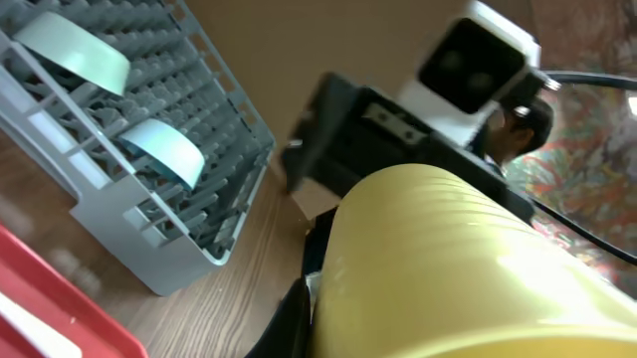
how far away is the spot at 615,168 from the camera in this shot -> 251.1 cm
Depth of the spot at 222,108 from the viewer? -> 79.3 cm
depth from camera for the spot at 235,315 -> 55.3 cm
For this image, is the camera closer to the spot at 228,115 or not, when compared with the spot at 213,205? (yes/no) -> No
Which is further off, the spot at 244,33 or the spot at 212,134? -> The spot at 244,33
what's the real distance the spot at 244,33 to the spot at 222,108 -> 21.4 cm
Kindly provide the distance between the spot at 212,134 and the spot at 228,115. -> 10.5 cm
